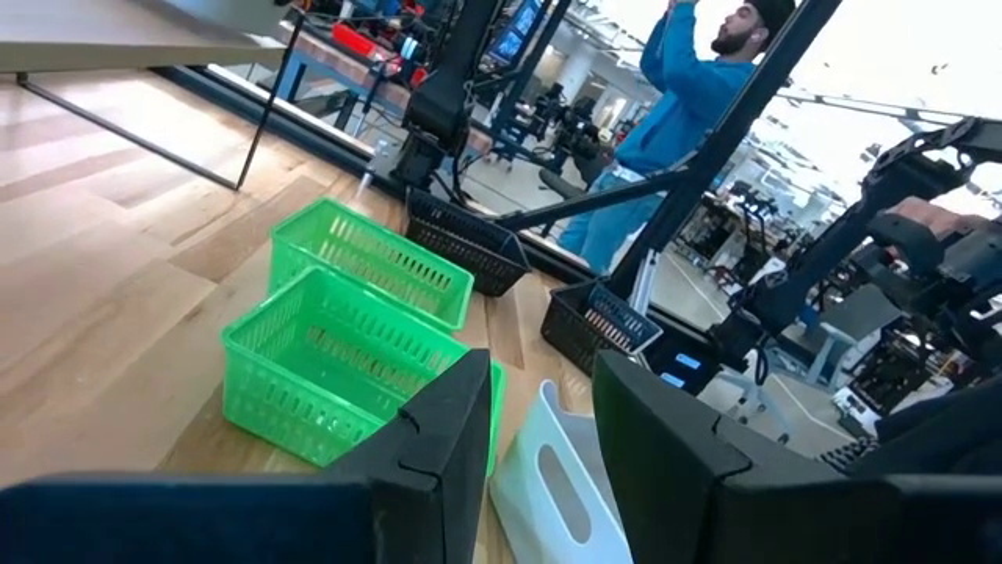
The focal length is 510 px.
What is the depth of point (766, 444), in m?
0.066
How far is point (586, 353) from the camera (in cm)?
55.9
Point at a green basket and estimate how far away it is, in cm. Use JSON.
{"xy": [329, 237], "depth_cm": 45.5}
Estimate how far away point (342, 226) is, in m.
0.452
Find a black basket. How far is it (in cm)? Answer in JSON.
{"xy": [454, 245], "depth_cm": 56.4}
